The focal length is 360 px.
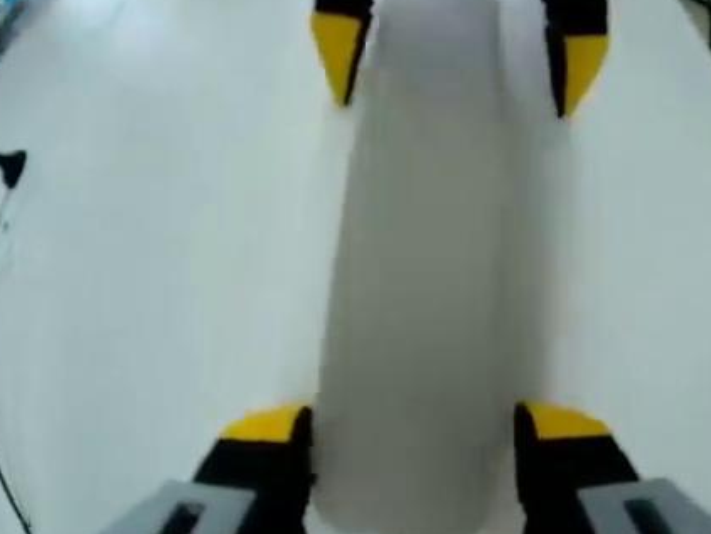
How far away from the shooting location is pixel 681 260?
0.367 ft

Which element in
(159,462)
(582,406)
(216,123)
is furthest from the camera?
(216,123)

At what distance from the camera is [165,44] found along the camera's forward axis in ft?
0.624

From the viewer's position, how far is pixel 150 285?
0.148m

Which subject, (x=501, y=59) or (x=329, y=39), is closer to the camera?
(x=329, y=39)

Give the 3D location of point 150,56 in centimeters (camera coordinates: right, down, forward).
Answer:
(-15.7, -14.6, 19.0)

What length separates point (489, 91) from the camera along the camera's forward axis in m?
0.140

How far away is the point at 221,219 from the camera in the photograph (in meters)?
0.148

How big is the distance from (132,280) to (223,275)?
5.7cm

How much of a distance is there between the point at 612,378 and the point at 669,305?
46 millimetres

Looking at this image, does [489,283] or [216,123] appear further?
[216,123]

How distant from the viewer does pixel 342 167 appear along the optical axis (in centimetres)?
14.5

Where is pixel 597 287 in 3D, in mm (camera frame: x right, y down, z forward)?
(97, 9, 118)

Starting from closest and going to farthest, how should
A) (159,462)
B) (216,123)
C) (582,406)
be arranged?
(582,406)
(159,462)
(216,123)

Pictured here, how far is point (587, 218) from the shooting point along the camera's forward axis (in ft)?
0.408

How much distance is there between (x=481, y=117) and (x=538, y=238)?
59 millimetres

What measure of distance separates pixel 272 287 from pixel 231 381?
4.3 centimetres

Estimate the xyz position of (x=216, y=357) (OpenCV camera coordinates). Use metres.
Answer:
(-0.059, 0.038, 0.136)

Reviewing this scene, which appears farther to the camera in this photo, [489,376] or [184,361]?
[184,361]

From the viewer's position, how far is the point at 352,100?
0.493 feet

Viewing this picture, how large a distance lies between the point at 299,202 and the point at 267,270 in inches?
1.20

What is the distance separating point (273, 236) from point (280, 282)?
1.9 centimetres

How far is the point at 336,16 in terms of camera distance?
10.9 cm
